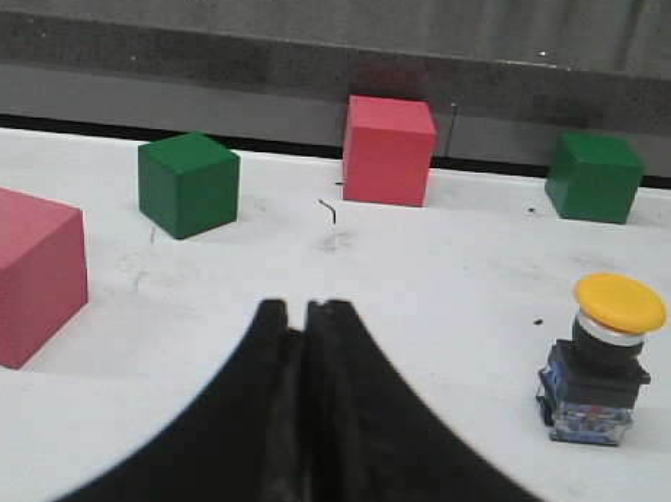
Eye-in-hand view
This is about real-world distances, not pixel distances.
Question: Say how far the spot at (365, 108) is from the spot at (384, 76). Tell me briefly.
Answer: roughly 4.1 cm

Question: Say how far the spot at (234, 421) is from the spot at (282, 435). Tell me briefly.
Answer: roughly 0.7 cm

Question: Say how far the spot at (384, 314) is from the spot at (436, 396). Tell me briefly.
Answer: roughly 6.5 cm

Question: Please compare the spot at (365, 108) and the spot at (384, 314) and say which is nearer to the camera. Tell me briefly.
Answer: the spot at (384, 314)

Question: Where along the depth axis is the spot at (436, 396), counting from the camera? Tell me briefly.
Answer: The camera is 36.3 cm from the spot at (436, 396).

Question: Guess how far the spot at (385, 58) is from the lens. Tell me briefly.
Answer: Looks like 53.1 cm.

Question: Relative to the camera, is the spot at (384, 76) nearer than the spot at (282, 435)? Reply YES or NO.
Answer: NO

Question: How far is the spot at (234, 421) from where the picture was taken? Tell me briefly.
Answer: Looks like 8.1 cm.

